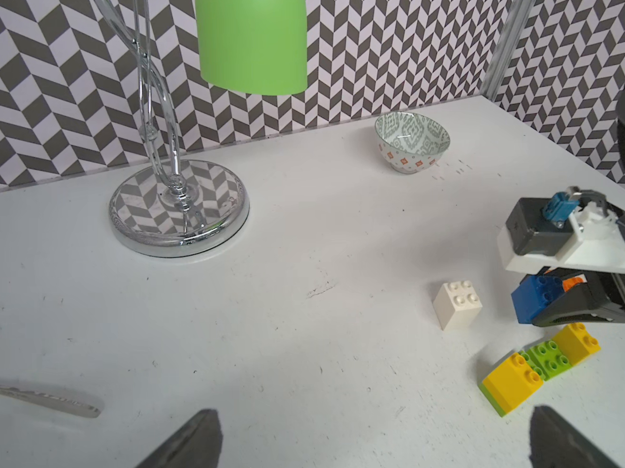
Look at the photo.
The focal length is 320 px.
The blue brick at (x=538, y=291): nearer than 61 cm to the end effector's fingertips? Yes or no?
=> Yes
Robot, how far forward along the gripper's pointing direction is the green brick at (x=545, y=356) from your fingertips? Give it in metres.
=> 0.164 m
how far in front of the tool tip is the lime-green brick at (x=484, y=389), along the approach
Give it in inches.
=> 5.4 in
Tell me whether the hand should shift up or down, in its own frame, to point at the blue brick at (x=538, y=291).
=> Down
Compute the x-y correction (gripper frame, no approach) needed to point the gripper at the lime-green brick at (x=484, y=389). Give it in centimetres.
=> Right 11.8 cm, then down 16.6 cm
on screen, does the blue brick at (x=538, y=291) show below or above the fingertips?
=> Above
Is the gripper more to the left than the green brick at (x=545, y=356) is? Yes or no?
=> Yes
